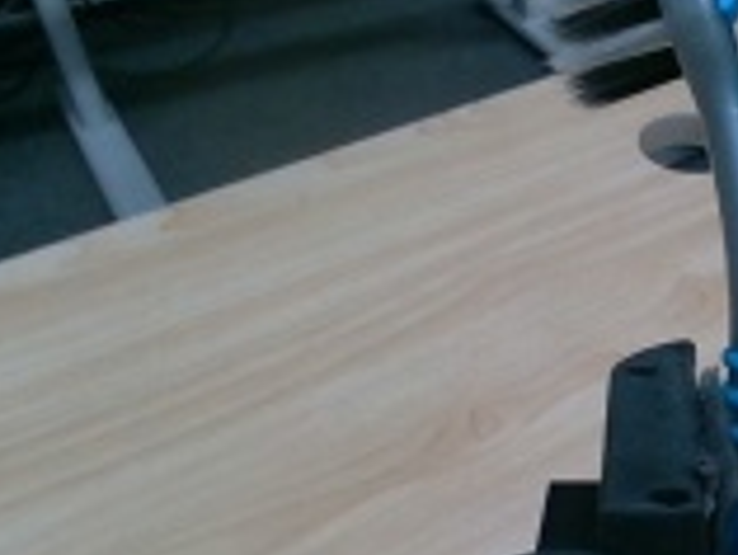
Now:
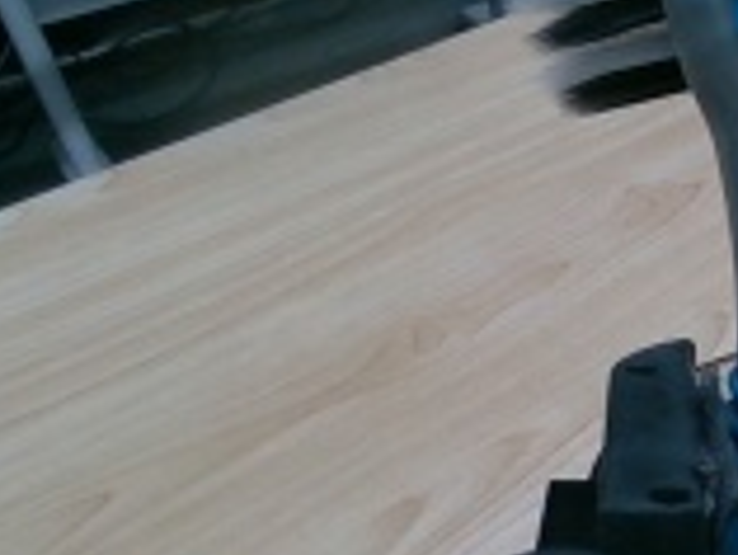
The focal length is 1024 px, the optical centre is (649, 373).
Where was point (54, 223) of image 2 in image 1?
[115, 261]
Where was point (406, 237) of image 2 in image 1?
[464, 311]
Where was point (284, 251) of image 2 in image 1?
[344, 315]
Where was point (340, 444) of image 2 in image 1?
[400, 530]
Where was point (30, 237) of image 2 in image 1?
[92, 275]
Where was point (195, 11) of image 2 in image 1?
out of view
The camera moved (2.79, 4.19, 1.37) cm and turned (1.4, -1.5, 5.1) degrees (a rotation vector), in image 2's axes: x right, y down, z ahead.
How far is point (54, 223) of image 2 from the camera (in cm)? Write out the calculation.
Same point in image 1: (115, 261)
Lens distortion: small
Without the rotation = (115, 261) rotated by (-1.4, 1.5, -5.1) degrees = (143, 333)
Disparity in y = 333 - 223 = 110 px
Pixels from centre = 333 - 373 = -40 px
Depth = (focal length × move down - pixels from centre × move ahead) / disparity = (1024 × 4.19 - (-40) × 1.37) / 110 = (4290.56 - (-54.8)) / 110 = 4345.36 / 110 = 39.5 cm
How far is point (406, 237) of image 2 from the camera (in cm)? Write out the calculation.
Same point in image 1: (464, 311)
Lens distortion: small
Without the rotation = (464, 311) rotated by (-1.4, 1.5, -5.1) degrees = (488, 352)
Disparity in y = 352 - 237 = 115 px
Pixels from centre = 352 - 373 = -21 px
Depth = (focal length × move down - pixels from centre × move ahead) / disparity = (1024 × 4.19 - (-21) × 1.37) / 115 = (4290.56 - (-28.77)) / 115 = 4319.33 / 115 = 37.6 cm
